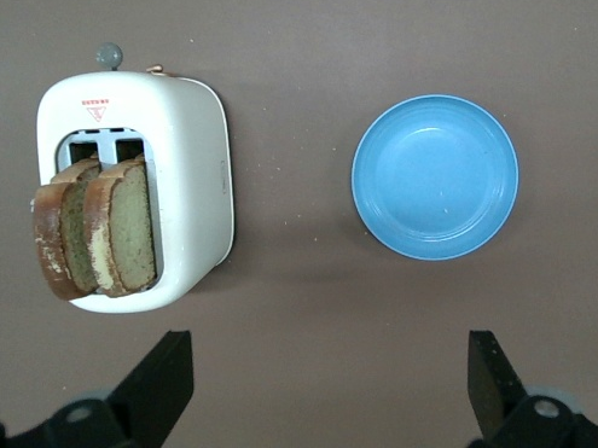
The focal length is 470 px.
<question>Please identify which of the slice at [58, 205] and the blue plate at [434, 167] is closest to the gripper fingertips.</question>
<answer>The slice.</answer>
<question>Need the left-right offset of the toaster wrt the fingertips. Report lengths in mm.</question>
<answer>206 mm to the left.</answer>
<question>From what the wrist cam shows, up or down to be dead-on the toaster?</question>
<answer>Up.</answer>
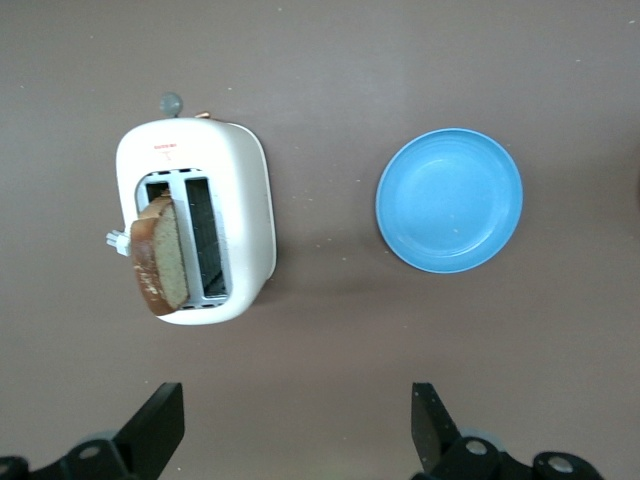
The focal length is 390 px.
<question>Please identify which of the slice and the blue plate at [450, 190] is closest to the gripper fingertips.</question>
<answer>The slice.</answer>
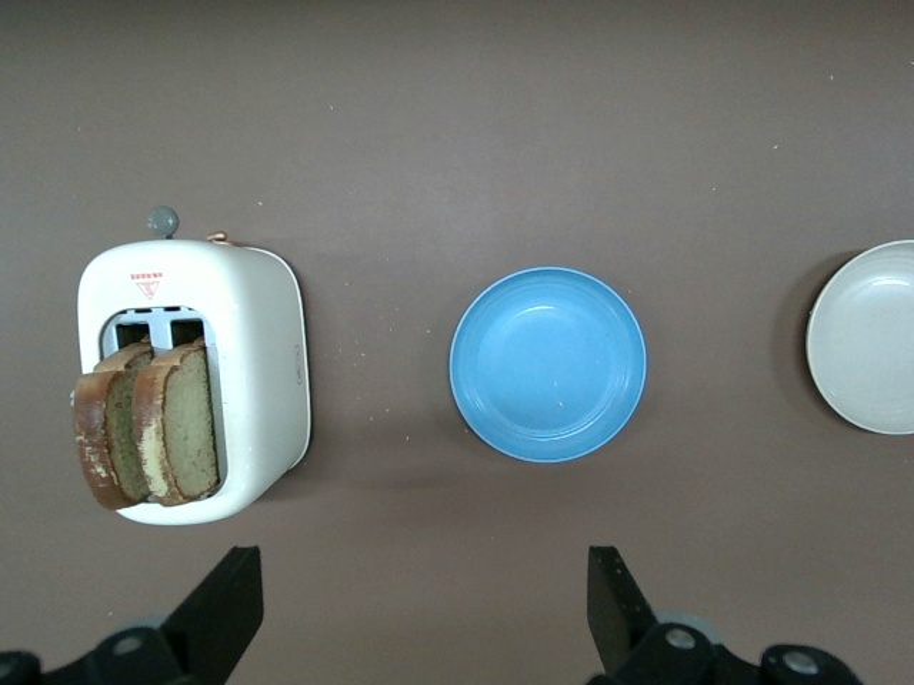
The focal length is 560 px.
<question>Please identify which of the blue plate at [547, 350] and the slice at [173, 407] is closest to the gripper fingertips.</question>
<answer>The slice.</answer>
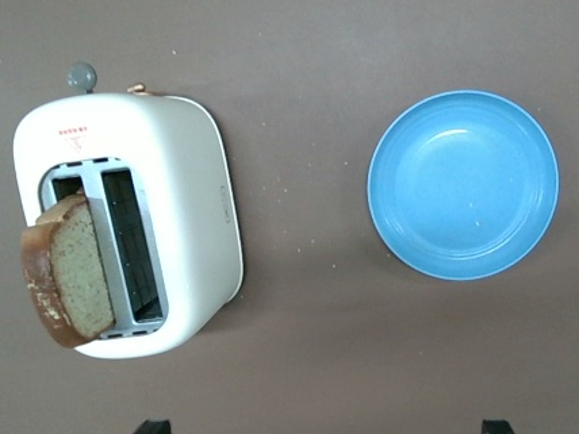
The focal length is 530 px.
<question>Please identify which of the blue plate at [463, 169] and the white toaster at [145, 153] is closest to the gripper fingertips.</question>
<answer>The white toaster.</answer>
